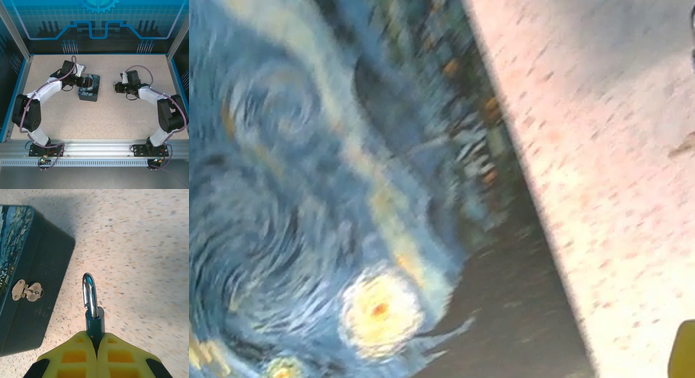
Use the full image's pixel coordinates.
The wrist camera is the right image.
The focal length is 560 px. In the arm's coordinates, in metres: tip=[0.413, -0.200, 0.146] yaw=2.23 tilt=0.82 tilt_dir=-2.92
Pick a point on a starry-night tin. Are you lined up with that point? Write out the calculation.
Starry-night tin: pixel (277, 201)
Where the gripper would land, going straight down: (325, 326)
Error right in the image ~ -0.015 m
Error up in the image ~ 0.032 m
Image right, in the arm's axes = (cos(yaw), sin(yaw)) = (cos(2.23), sin(2.23)) = (-0.612, 0.790)
Image up, in the arm's axes = (-sin(yaw), cos(yaw)) = (-0.790, -0.612)
Move = error right * image right + error up * image up = -0.015 * (-0.612, 0.790) + 0.032 * (-0.790, -0.612) = (-0.016, -0.031) m
Target = tip + move = (0.413, -0.200) + (-0.016, -0.031) = (0.397, -0.231) m
Length of the move = sqrt((-0.016)**2 + (-0.031)**2) = 0.035 m
Lined up (within 0.02 m)? 0.035 >= 0.02, so no
